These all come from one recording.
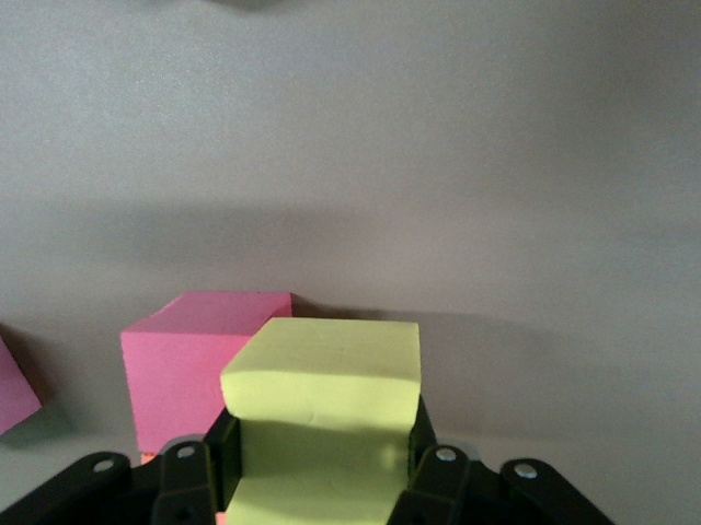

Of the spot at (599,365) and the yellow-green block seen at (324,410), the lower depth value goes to the yellow-green block seen at (324,410).
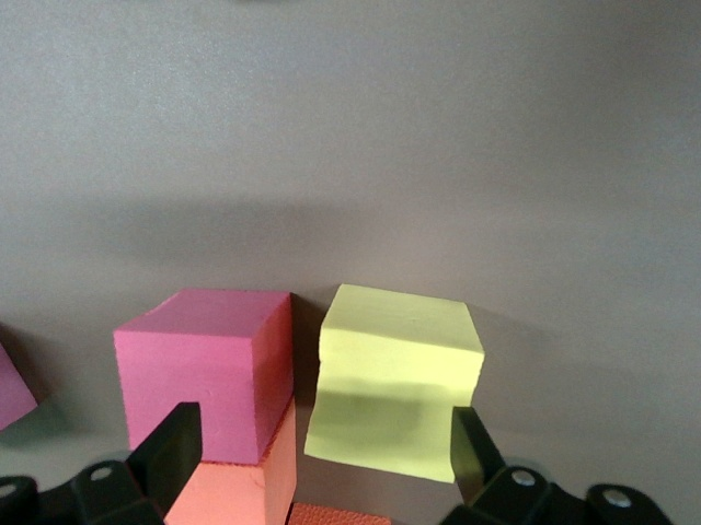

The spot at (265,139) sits 0.20m from the camera.
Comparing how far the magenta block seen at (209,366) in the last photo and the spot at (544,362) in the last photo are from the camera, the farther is the spot at (544,362) in the last photo.
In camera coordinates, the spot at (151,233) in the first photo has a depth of 0.23m.
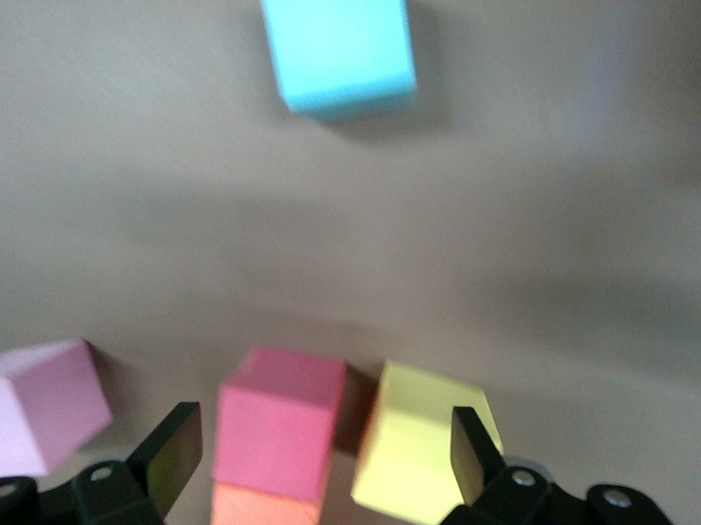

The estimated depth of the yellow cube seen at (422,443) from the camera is 0.21m.
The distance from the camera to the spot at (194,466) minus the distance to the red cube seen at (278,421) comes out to -0.08m.
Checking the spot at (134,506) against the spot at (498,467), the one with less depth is the spot at (134,506).
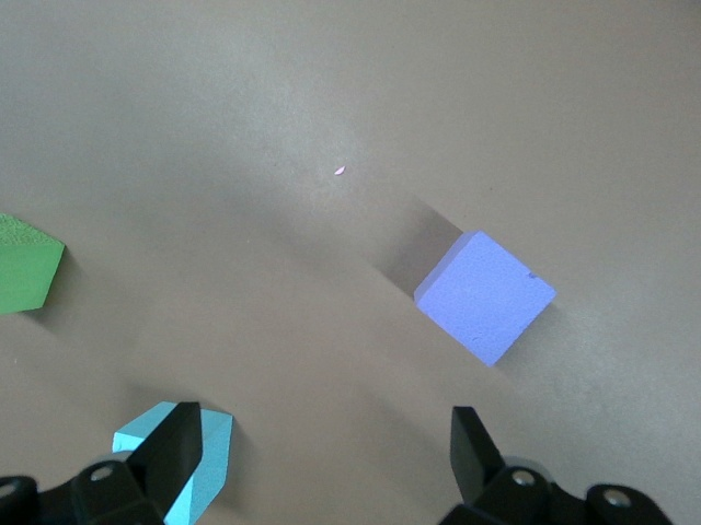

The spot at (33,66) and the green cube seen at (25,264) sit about 0.17m from each other.
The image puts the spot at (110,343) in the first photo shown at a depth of 0.25m.
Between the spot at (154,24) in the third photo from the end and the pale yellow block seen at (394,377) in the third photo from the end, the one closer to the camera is the pale yellow block seen at (394,377) in the third photo from the end.
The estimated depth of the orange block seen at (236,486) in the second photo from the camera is 0.18m.
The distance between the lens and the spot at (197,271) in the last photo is 0.34m.
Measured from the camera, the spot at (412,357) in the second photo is 0.16m away.
